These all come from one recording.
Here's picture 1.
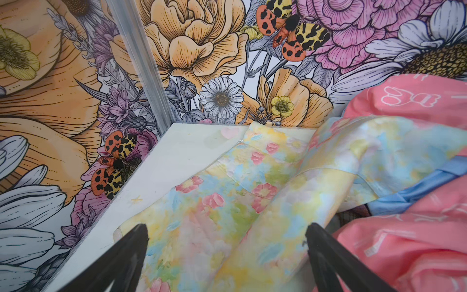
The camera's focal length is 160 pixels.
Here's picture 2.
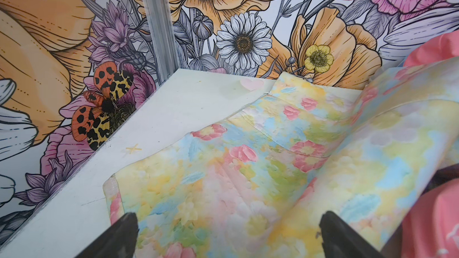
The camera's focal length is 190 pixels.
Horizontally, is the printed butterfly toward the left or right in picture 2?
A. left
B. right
A. left
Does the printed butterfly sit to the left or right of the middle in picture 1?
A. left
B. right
B. right
